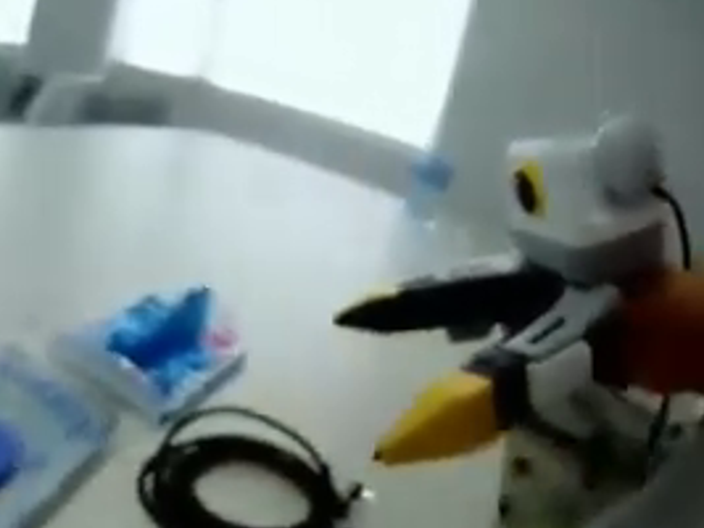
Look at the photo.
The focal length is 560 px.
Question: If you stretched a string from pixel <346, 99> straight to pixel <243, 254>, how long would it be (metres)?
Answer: About 1.84 metres.

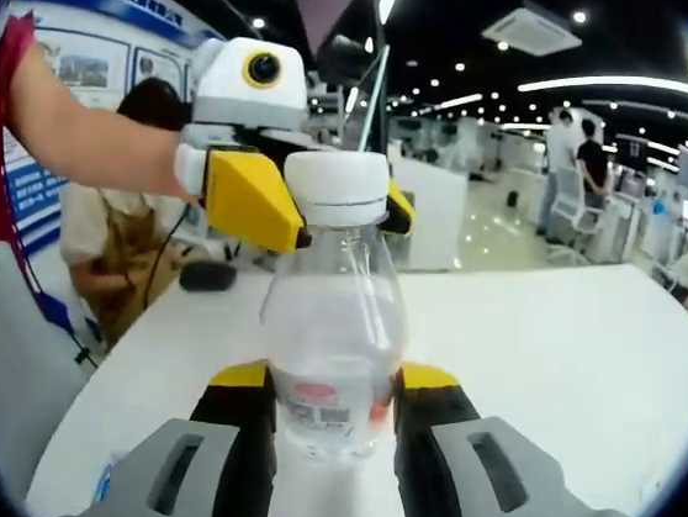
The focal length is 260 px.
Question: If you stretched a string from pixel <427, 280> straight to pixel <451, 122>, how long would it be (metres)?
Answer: About 5.13 metres.

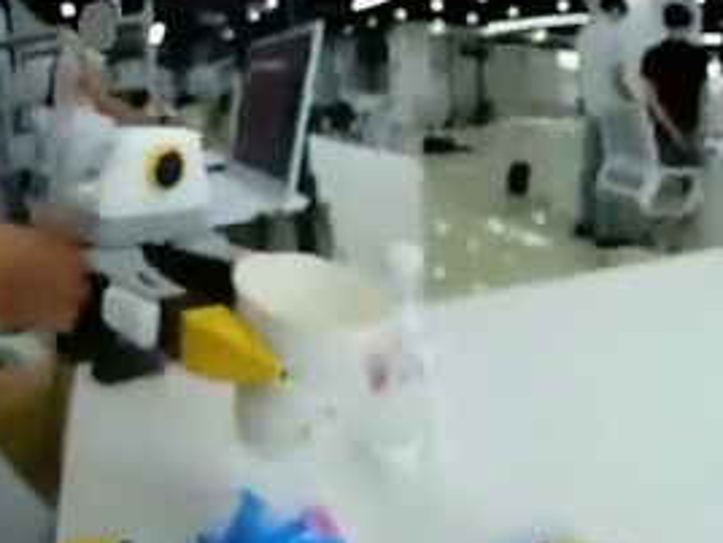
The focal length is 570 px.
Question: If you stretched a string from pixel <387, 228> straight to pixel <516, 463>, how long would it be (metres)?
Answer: About 1.90 metres.

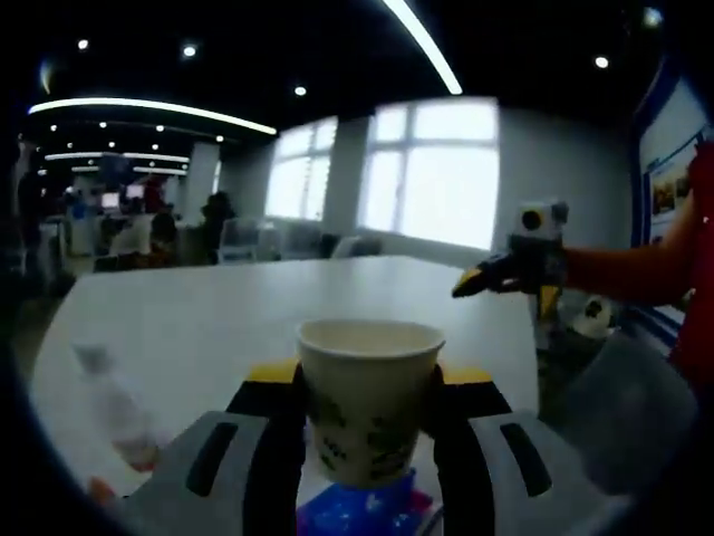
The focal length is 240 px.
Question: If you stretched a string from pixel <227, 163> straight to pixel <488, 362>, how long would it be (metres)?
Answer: About 6.98 metres.

